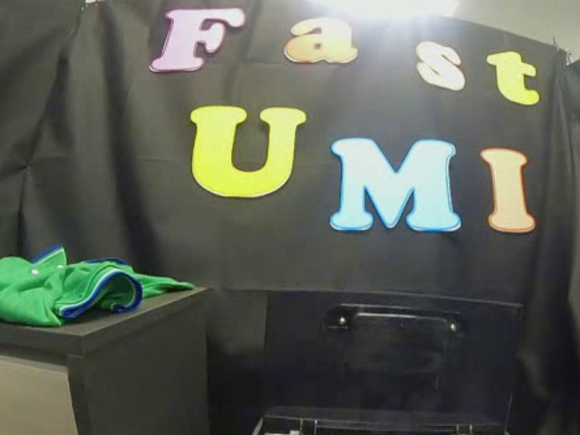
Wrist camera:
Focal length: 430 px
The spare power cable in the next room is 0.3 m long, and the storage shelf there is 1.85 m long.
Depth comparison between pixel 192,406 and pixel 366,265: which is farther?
pixel 366,265
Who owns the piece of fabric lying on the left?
Can't tell from the photo.
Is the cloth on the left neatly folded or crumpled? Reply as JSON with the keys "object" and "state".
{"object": "cloth", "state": "crumpled"}
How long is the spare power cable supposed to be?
0.3 m
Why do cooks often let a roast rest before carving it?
Resting helps the meat hold on to its juices when it is cut.
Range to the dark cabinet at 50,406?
approx. 0.239 m
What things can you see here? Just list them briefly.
Colourful letters, black curtain, green cloth, dark cabinet, black lid with handle, bright light
